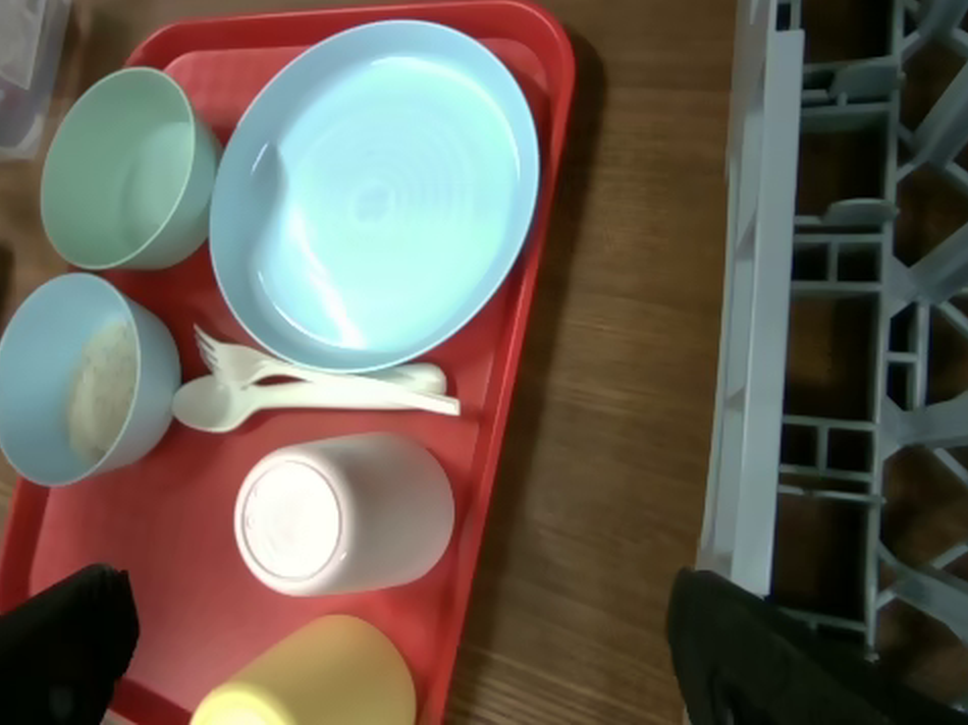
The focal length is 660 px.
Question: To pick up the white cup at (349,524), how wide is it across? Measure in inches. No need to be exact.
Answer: 2

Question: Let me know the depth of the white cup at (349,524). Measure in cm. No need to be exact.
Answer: 24

